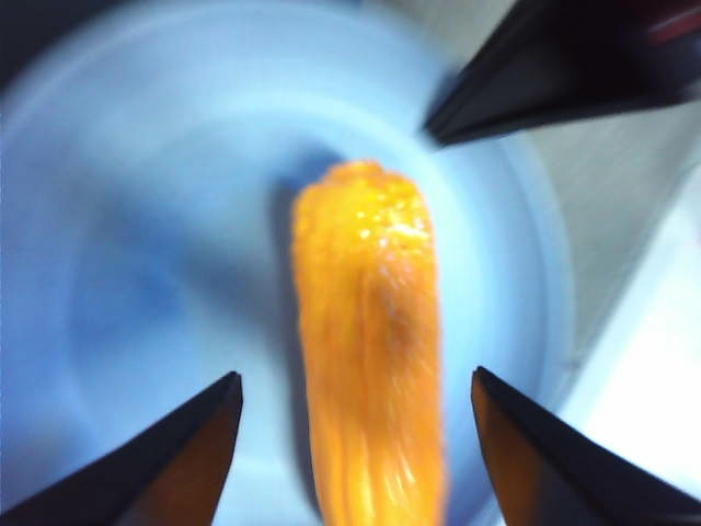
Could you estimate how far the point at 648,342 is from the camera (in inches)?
12.49

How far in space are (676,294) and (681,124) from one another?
0.397 ft

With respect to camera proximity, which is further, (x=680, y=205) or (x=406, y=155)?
(x=680, y=205)

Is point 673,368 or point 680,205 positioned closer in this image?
point 673,368

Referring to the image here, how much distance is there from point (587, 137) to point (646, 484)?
0.296 m

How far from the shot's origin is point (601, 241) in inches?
12.50

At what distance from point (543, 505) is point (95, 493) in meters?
0.071

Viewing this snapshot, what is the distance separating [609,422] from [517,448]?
0.247 metres

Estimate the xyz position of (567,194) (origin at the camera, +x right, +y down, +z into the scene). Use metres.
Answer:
(0.131, -0.043, 0.314)

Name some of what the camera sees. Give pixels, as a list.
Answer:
- plate [144,219]
- corn [374,362]

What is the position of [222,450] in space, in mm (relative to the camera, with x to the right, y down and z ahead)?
(-29, 40, 107)

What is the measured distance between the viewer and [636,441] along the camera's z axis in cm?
30.5

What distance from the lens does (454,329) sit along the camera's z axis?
259mm

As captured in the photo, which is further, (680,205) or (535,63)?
(680,205)

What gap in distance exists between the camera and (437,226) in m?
0.262

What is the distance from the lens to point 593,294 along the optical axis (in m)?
0.310

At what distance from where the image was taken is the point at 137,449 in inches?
3.34

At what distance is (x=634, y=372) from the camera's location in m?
0.311
